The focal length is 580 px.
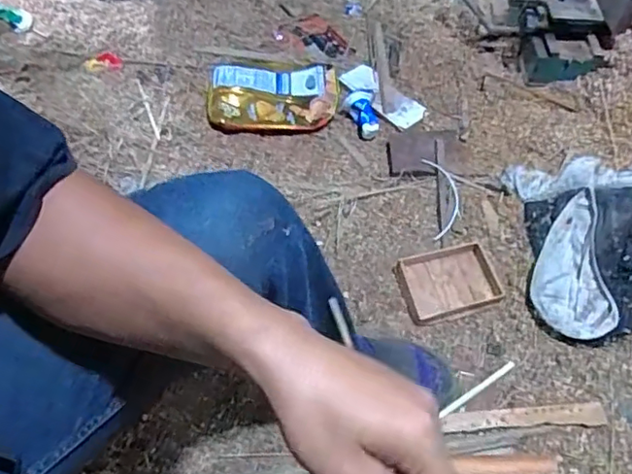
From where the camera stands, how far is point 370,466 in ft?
1.015

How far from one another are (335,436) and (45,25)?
1.427m

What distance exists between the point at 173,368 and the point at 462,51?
3.278ft

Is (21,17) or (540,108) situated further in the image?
(21,17)

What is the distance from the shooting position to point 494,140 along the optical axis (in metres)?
1.201

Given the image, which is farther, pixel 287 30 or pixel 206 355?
pixel 287 30

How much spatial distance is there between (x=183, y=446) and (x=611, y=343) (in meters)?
0.695

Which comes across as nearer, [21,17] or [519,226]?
[519,226]

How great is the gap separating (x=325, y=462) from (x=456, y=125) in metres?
1.034

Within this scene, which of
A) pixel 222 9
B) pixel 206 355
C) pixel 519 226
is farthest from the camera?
pixel 222 9

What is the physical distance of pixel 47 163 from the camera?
0.395 meters

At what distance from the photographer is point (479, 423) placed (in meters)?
0.888

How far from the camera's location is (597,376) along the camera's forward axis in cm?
91.1

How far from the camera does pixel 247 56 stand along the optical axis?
4.562ft

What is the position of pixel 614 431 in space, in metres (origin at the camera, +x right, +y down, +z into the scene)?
(0.454, 0.297, 0.860)

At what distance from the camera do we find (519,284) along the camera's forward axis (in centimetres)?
100.7

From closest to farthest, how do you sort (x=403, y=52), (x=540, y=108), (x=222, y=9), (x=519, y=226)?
(x=519, y=226) → (x=540, y=108) → (x=403, y=52) → (x=222, y=9)

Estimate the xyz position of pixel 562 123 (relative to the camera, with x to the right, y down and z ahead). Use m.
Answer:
(0.524, -0.240, 1.202)

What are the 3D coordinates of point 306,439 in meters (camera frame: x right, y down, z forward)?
(-0.005, 0.110, 0.312)

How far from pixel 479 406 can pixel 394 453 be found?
2.156 ft

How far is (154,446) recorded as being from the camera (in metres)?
0.859

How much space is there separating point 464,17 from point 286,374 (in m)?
1.324

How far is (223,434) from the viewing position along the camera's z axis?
0.891 m
